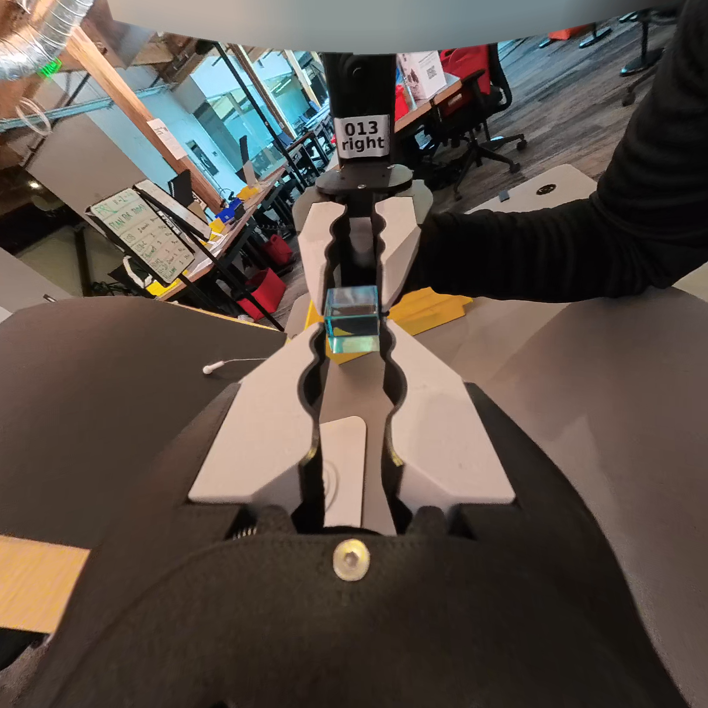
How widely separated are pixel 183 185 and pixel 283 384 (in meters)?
2.82

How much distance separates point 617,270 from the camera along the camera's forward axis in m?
0.32

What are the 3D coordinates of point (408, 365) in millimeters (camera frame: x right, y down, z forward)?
(19, 4, 101)

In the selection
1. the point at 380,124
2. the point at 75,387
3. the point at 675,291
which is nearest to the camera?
the point at 380,124

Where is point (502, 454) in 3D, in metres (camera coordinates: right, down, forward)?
(0.036, 0.024, 0.071)

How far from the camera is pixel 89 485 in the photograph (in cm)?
26.9

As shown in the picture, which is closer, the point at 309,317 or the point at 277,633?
the point at 277,633

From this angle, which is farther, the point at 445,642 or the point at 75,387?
the point at 75,387

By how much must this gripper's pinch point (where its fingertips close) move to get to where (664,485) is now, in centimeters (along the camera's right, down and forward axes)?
(27.0, 13.0, 10.7)

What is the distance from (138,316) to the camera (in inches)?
15.88

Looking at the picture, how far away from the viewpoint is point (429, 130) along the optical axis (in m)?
2.09

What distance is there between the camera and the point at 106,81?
3.25 meters

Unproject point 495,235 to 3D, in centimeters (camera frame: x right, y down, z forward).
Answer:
(15.0, -12.5, 31.5)

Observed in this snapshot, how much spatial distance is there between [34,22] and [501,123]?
4.42 meters

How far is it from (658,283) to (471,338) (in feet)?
0.70

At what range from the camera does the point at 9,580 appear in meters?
0.22

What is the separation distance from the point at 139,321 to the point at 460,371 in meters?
0.46

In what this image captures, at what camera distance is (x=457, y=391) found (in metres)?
0.09

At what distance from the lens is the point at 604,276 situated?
1.087ft

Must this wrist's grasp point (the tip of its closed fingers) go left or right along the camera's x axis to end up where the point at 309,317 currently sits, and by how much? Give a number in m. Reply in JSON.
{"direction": "left", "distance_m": 0.089}

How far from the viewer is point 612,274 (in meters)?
0.33

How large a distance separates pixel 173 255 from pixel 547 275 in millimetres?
1347

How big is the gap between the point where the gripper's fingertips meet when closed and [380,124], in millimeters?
161

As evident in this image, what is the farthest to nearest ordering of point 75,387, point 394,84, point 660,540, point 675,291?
point 675,291, point 75,387, point 660,540, point 394,84

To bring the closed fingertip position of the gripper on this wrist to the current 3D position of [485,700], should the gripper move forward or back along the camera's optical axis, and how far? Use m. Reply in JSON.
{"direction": "back", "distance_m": 0.115}

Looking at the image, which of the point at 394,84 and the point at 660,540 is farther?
the point at 660,540

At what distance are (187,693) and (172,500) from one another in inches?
1.26
